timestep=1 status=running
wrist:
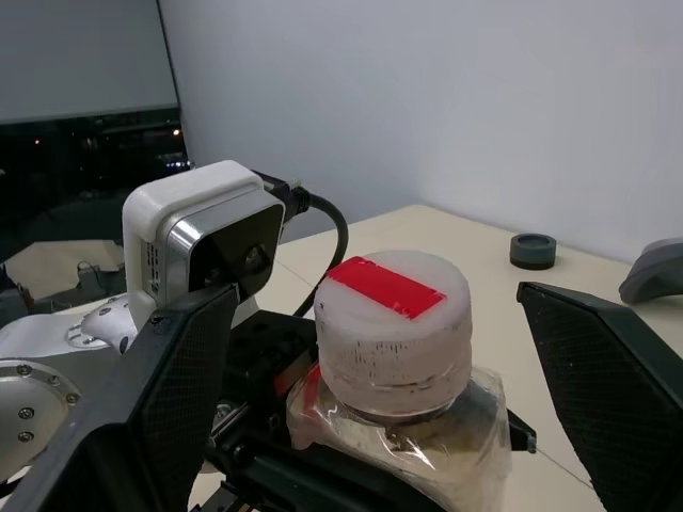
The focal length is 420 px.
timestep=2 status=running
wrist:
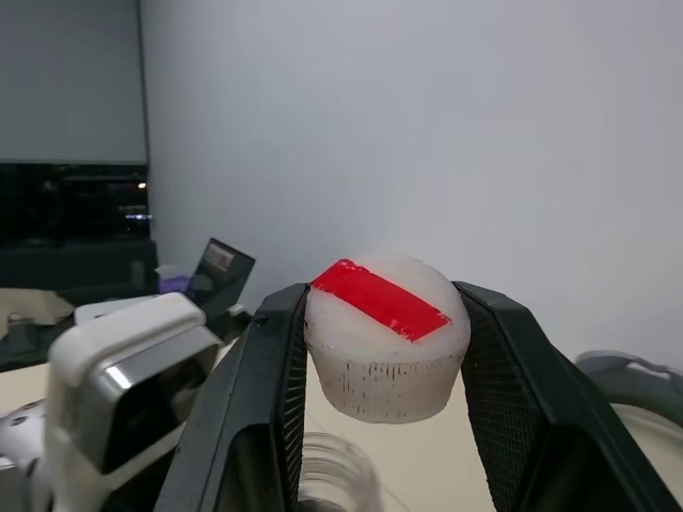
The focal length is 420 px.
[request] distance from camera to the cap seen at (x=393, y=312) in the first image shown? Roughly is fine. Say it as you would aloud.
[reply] Ninety-three millimetres.
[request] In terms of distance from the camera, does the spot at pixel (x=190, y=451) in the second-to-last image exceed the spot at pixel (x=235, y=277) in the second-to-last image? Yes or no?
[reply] No.
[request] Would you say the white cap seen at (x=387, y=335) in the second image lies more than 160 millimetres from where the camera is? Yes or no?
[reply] No.
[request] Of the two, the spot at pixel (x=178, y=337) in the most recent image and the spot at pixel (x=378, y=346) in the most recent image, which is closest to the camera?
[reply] The spot at pixel (x=378, y=346) in the most recent image.
